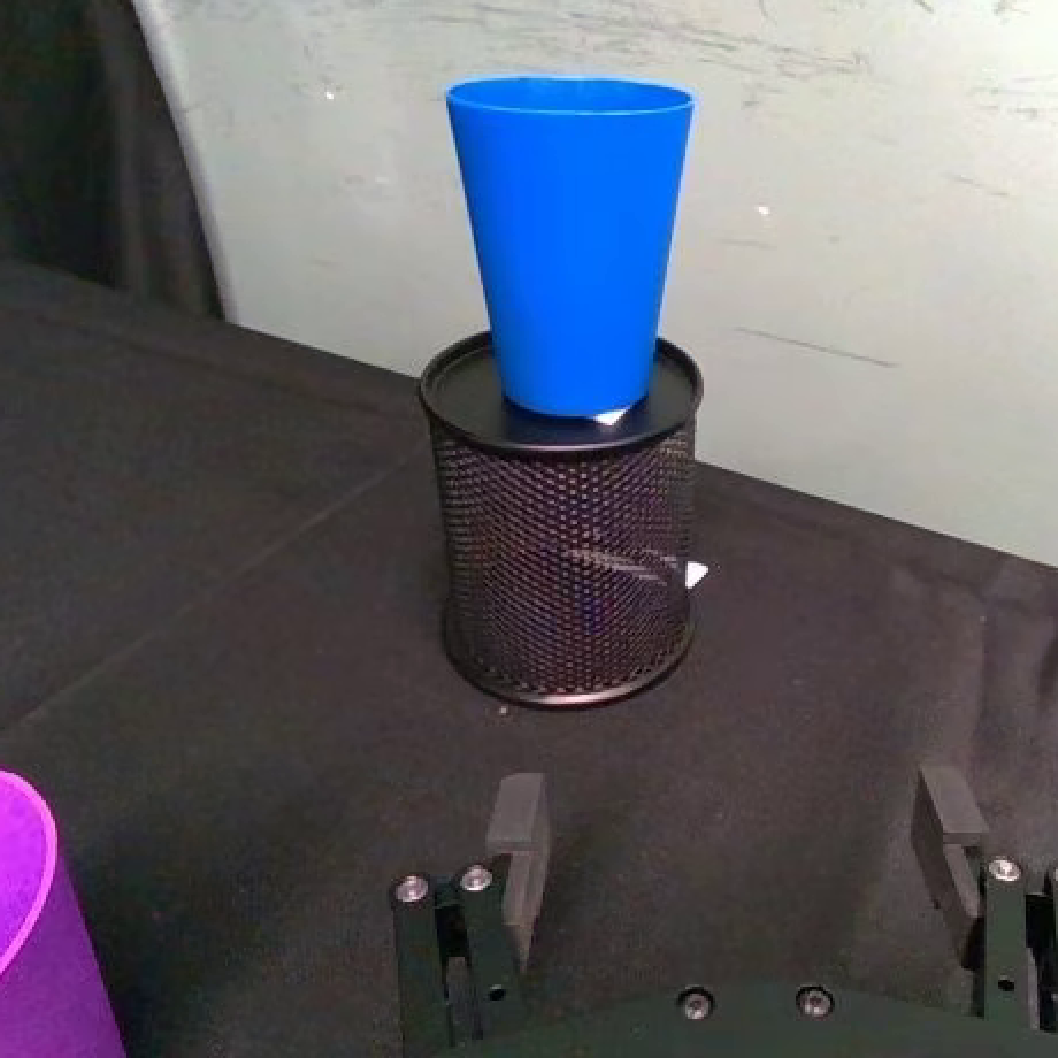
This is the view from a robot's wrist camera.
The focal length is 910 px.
The span of the blue cup along its longest direction is 9.6 centimeters.
Measured across, the blue cup comes to 5.1 centimeters.
Looking at the blue cup and the pen holder, what sits nearer the lens is the blue cup.
